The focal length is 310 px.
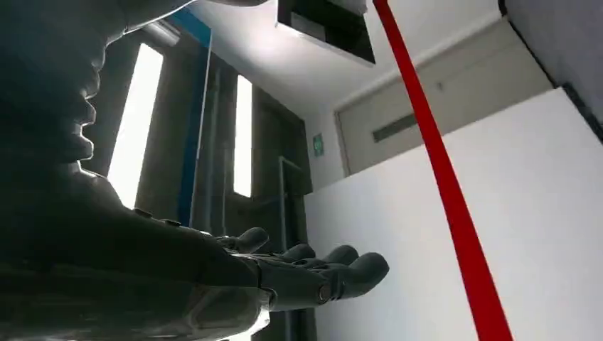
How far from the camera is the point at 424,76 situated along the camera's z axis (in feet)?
15.546
